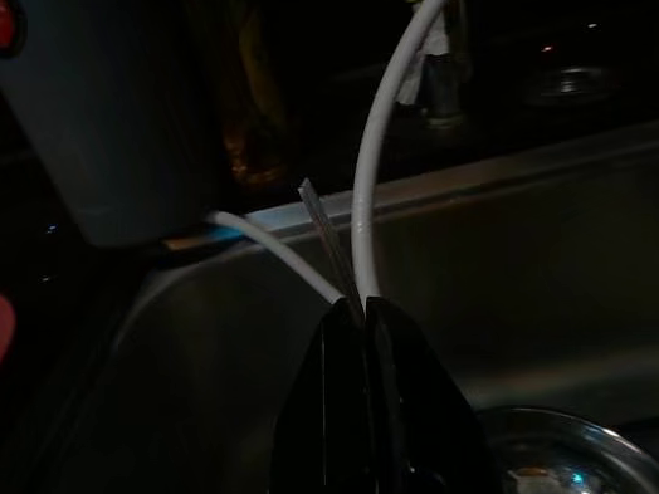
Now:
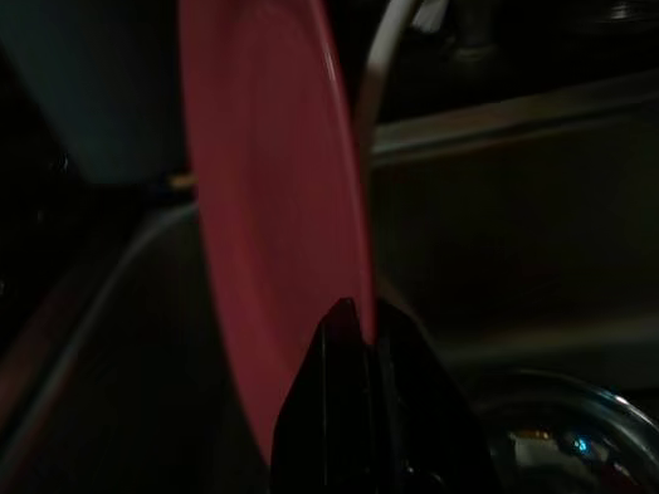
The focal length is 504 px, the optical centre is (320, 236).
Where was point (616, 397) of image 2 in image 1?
[605, 430]
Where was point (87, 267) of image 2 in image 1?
[95, 325]
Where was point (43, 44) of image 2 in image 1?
[61, 118]
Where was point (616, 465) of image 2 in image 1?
[610, 493]
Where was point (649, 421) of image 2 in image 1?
[637, 450]
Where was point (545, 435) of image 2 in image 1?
[543, 471]
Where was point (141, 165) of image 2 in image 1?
[145, 227]
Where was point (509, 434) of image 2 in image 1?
[511, 473]
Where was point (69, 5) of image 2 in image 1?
[89, 83]
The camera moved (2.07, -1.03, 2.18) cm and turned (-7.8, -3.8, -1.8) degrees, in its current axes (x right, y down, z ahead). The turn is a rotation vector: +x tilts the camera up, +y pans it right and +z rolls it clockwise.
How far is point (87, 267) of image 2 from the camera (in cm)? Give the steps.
Same point in image 1: (95, 325)
Lens distortion: small
With the camera's turn undone = (95, 325) rotated by (7.8, 3.8, 1.8) degrees = (135, 248)
Disparity in x = 135 − 87 = 48 px
Pixels from centre = 135 − 320 = -185 px
Depth = (focal length × move right − pixels from centre × move ahead) / disparity = (504 × 2.07 − (-185) × 2.18) / 48 = (1043.28 − (-403.3)) / 48 = 1446.58 / 48 = 30.1 cm
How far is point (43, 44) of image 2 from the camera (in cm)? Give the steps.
Same point in image 1: (61, 118)
Lens distortion: small
With the camera's turn undone = (61, 118) rotated by (7.8, 3.8, 1.8) degrees = (97, 40)
Disparity in x = 97 − 43 = 54 px
Pixels from centre = 97 − 320 = -223 px
Depth = (focal length × move right − pixels from centre × move ahead) / disparity = (504 × 2.07 − (-223) × 2.18) / 54 = (1043.28 − (-486.14)) / 54 = 1529.42 / 54 = 28.3 cm
